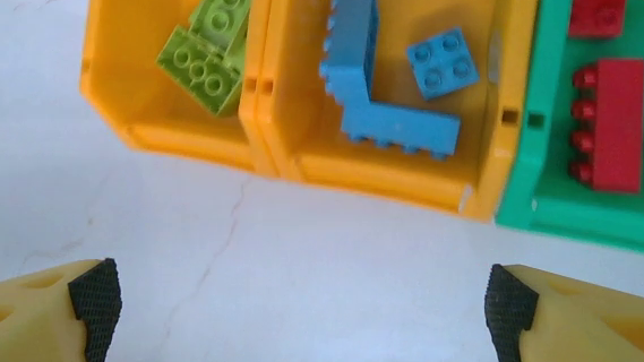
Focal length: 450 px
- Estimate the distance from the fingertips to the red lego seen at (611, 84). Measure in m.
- 0.197 m
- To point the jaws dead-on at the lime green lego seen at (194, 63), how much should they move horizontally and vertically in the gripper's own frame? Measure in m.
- 0.073 m left, then 0.027 m down
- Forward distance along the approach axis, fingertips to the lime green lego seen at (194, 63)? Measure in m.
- 0.218 m
